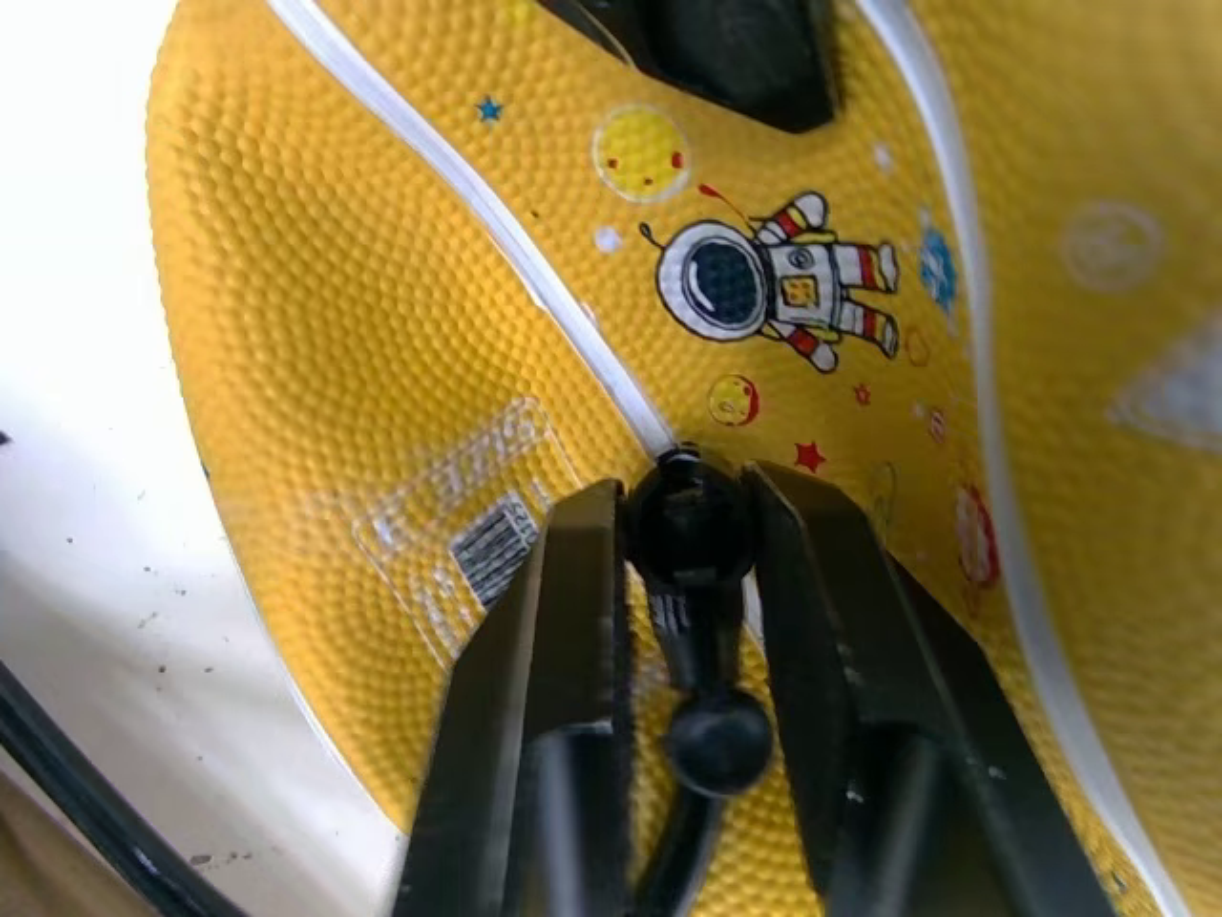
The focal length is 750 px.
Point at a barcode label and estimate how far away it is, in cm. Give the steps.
Pixel: (489, 553)
Edge pixels: (466, 579), (532, 518)
Span in the image = sqrt((532 - 466)**2 + (579 - 518)**2) = 90 px
Real span ~ 1.3 cm
Distance from the camera = focal length * real span / span in the image = 750 * 1.3 / 90 = 10.8 cm
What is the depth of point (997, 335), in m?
0.072
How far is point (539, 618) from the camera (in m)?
0.071
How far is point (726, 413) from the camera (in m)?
0.107
